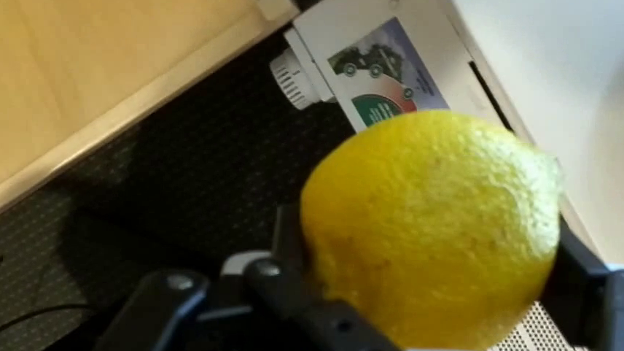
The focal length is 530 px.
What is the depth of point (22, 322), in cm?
134.5
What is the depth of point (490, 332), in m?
0.134
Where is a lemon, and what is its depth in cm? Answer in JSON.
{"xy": [431, 195], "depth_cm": 13.3}
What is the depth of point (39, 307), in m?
1.331
